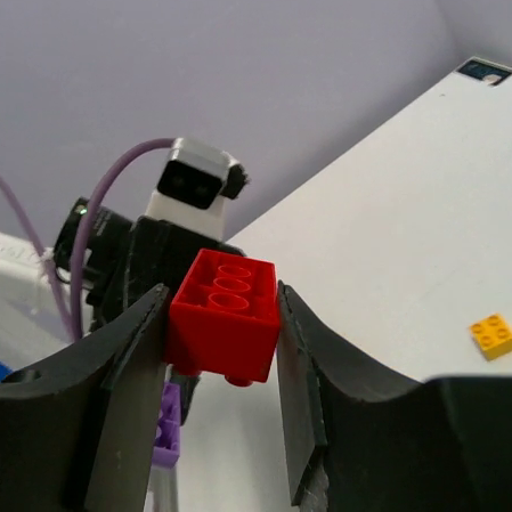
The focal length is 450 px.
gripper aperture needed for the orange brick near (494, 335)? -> The orange brick near (494, 335): about 3.4 cm.
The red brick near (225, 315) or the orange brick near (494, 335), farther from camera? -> The orange brick is deeper.
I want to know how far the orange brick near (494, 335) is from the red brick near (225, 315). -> Around 38.5 cm.
